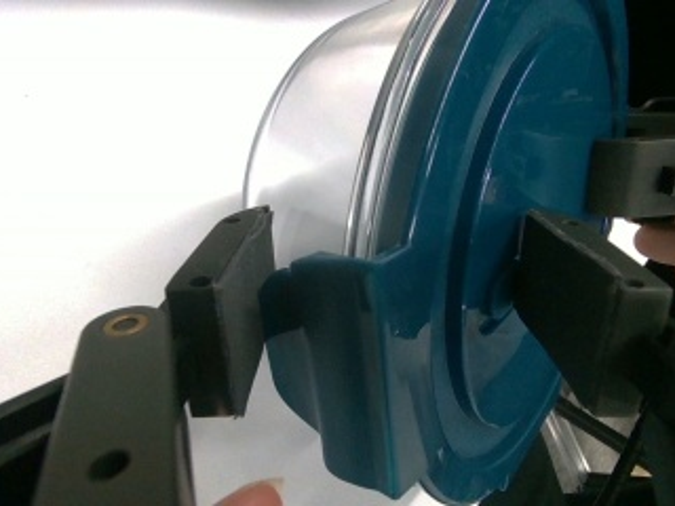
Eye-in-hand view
Prompt: So how far away from us is the side latch seen at x=328, y=348 in this picture? Measure in cm. Leave out the unit.
Response: 8.6

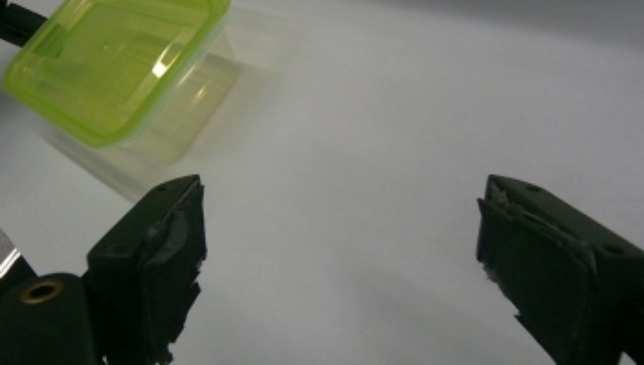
Prompt: So how far away from us is the box seen at x=116, y=55 in this picture? Measure in cm. Leave out the unit.
Response: 23.0

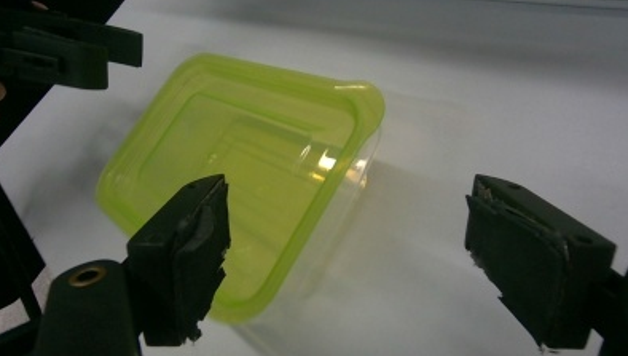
Prompt: So how far away from us is the point at x=341, y=272 in this picture? Measure in cm. Leave out the unit.
Response: 17.0

